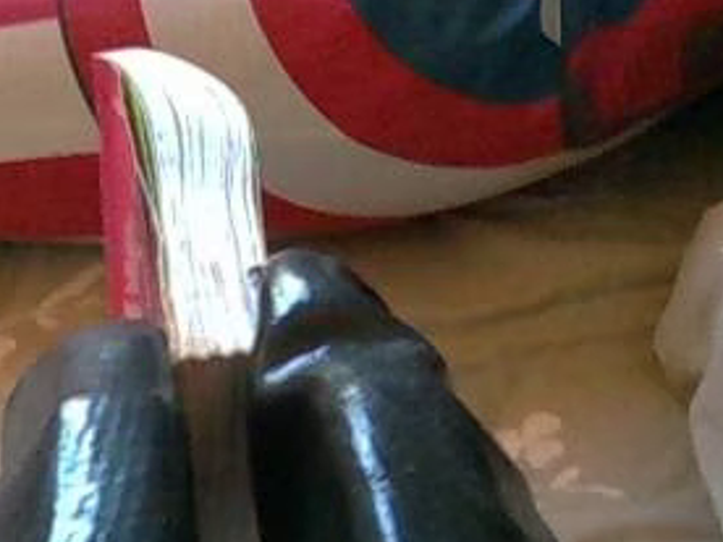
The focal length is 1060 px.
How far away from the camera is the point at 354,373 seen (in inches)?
2.87

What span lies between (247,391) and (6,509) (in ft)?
0.079

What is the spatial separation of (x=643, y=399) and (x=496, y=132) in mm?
162

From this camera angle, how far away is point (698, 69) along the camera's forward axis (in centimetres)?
63.1

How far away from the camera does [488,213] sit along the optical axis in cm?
67.1

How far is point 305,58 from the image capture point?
561 millimetres

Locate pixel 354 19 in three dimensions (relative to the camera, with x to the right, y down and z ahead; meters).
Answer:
(-0.006, -0.130, 0.559)

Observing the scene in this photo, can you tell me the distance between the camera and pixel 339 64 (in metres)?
0.562

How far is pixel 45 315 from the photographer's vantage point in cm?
63.1

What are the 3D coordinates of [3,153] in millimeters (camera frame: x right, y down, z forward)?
(-209, -69, 589)

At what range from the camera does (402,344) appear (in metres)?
0.078

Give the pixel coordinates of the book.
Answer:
(184, 218)

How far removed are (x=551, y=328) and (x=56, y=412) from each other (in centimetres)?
55.5

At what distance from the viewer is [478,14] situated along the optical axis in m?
0.569

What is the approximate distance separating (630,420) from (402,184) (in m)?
0.177

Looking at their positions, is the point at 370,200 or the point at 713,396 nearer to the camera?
the point at 713,396
